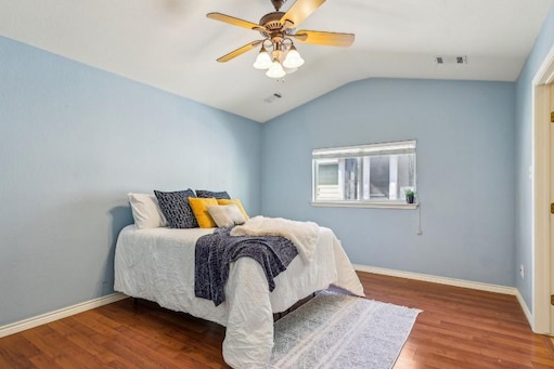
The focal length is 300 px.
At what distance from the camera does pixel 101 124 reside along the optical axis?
2949mm

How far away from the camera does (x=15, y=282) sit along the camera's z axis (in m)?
2.26

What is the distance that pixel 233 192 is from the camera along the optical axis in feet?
15.7

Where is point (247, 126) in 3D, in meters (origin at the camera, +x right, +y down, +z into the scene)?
(-0.52, -0.99, 5.10)

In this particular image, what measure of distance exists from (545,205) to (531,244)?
369 millimetres

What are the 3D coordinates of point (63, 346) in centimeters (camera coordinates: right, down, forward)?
(-156, 119, 206)

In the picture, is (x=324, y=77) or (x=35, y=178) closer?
(x=35, y=178)

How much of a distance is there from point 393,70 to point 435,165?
1.29 m

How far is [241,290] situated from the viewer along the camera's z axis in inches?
74.5

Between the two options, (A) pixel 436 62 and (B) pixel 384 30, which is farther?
(A) pixel 436 62

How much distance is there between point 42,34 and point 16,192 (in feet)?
4.30

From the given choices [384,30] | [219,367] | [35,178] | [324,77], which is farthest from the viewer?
[324,77]

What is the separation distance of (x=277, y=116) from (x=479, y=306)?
12.4 feet

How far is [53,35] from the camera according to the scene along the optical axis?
7.79 feet

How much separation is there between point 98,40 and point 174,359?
2.68 m

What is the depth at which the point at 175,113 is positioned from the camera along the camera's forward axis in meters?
3.77

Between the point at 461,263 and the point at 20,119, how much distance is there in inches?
188

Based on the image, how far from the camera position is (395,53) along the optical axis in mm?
3411

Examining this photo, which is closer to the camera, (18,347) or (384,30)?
(18,347)

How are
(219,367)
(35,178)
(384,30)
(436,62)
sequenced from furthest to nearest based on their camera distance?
(436,62) > (384,30) > (35,178) > (219,367)

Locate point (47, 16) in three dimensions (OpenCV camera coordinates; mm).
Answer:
(-1768, -1287, 2190)

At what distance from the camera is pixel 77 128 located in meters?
2.74

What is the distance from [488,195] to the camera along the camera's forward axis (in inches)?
144
